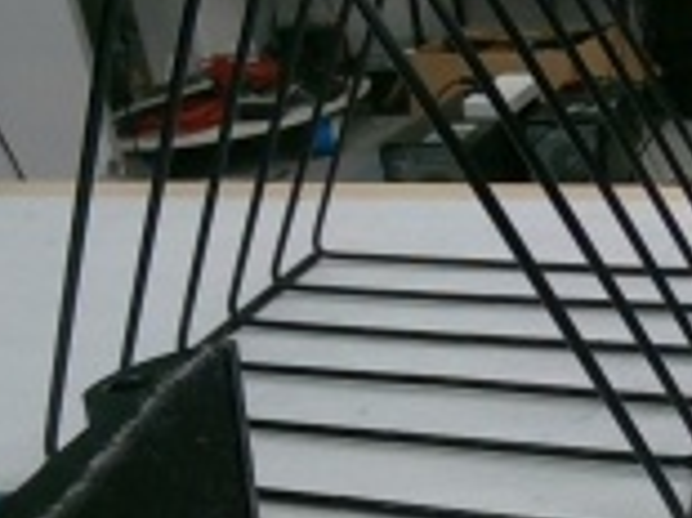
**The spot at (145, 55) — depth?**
Approximately 307.0 cm.

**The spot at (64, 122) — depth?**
Approximately 241.4 cm.

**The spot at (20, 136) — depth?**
Approximately 229.8 cm.

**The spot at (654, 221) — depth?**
Approximately 41.0 cm.

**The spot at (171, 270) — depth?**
Approximately 45.1 cm.

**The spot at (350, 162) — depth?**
Approximately 295.0 cm.

